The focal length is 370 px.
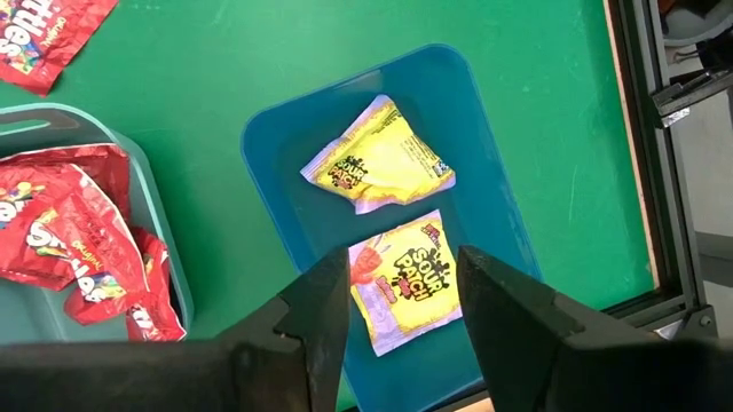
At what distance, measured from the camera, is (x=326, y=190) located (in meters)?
0.25

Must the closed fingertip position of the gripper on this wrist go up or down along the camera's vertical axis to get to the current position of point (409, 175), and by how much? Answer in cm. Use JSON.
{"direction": "up", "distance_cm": 3.7}

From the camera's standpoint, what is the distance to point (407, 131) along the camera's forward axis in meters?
0.23

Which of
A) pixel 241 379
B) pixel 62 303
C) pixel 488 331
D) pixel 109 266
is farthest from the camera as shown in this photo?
pixel 62 303

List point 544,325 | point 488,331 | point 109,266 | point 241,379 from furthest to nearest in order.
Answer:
point 109,266
point 488,331
point 544,325
point 241,379

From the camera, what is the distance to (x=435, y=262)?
25.8 centimetres

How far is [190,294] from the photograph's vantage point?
0.803 feet

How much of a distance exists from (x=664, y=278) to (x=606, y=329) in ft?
1.06

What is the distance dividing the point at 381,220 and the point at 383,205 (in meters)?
0.01

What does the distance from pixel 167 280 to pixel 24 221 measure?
83 mm

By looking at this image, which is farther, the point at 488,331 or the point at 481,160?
the point at 481,160

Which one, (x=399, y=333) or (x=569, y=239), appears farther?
(x=569, y=239)

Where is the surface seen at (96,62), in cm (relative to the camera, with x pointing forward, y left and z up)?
(22.3, 16.2, 8.6)

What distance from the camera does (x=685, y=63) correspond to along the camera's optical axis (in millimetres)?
1063

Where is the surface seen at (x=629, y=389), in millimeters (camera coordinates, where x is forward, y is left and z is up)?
(46, -33, -23)

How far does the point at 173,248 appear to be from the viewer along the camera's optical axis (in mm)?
228

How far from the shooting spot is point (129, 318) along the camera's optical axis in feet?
0.71

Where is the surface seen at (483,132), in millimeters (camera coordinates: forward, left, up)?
(201, -64, 40)

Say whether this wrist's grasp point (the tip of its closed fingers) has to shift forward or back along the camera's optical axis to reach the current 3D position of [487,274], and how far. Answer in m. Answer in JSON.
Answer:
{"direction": "back", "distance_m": 0.025}

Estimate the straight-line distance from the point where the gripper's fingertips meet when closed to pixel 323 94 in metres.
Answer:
0.12

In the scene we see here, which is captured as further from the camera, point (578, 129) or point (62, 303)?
point (578, 129)

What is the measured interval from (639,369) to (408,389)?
0.26 meters

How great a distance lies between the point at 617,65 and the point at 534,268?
7.38 inches

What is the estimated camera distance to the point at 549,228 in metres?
0.28

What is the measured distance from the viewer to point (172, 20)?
0.748 ft

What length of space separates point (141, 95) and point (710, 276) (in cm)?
99.1

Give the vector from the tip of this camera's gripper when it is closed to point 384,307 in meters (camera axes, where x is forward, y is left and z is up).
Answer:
(0.148, -0.003, -0.052)
